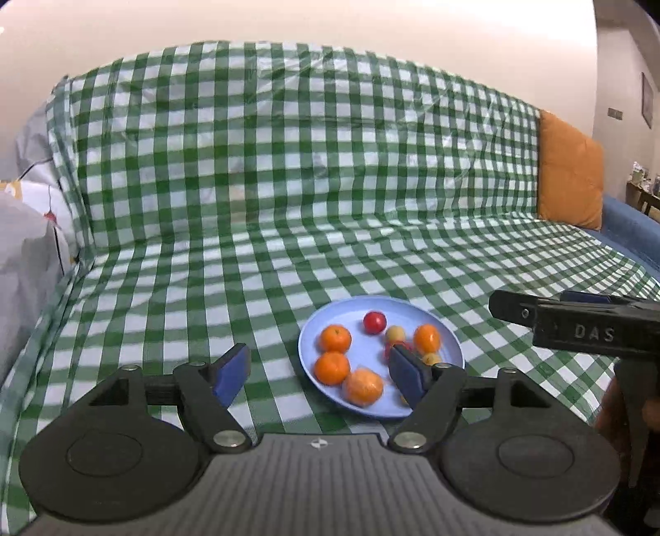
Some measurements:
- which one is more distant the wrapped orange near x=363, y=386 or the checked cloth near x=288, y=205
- the checked cloth
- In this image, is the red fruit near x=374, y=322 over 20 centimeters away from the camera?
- yes
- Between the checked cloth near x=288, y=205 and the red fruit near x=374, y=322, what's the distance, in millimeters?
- 364 millimeters
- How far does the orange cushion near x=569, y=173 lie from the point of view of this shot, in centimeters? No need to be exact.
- 84 centimeters
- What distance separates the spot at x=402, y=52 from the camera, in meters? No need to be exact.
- 0.66 meters
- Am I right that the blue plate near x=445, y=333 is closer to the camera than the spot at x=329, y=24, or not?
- yes
